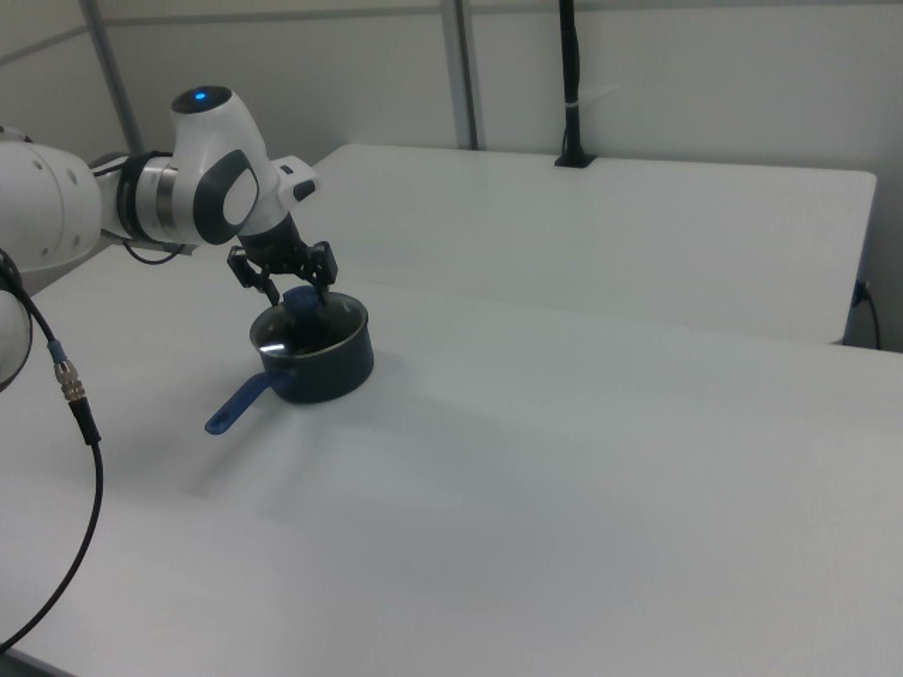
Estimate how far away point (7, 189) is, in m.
0.67
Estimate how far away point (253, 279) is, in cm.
120.4
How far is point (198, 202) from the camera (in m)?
0.92
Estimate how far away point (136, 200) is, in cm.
94.3
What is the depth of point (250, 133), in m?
0.99
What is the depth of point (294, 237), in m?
1.12
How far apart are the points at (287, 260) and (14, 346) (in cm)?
55.9
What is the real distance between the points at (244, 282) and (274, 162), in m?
0.19
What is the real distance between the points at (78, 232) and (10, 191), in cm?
7.4
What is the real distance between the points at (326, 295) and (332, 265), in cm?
5.1
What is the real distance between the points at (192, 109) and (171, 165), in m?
0.07
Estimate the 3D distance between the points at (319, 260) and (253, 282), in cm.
12.3
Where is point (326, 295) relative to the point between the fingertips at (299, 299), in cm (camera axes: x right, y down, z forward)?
4.2, -0.5, -2.4
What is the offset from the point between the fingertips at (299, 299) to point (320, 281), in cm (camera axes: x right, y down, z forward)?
3.8, -2.3, -5.1
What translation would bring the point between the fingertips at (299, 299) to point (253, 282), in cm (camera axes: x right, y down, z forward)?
-6.0, -2.3, -3.0
